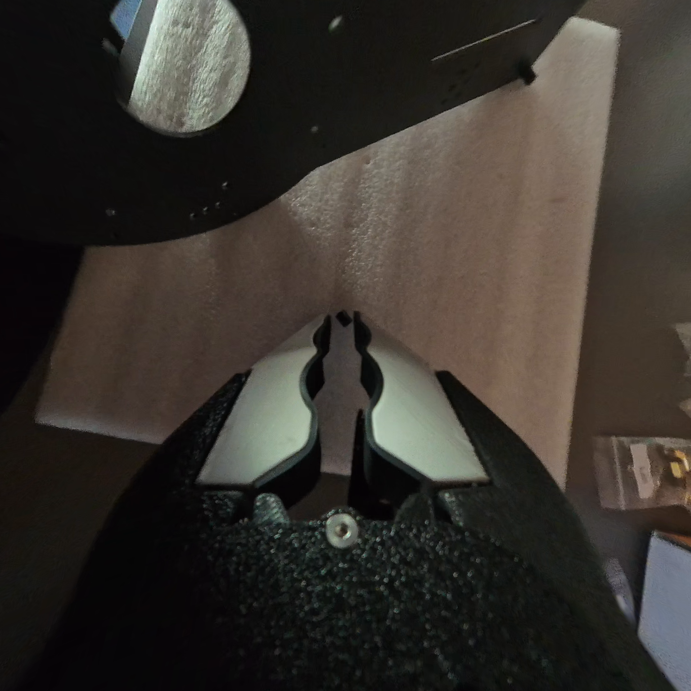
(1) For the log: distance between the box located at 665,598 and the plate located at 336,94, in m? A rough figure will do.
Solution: Just about 0.30 metres.
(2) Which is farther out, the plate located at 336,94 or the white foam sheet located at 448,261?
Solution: I'd go with the white foam sheet.
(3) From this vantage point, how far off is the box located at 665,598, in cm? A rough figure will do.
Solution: It's about 15 centimetres away.
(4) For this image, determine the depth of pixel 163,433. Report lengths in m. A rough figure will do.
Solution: Maybe 0.15 metres.
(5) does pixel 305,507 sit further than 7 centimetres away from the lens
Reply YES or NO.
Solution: YES.
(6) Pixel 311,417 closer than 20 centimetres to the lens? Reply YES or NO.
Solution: YES.
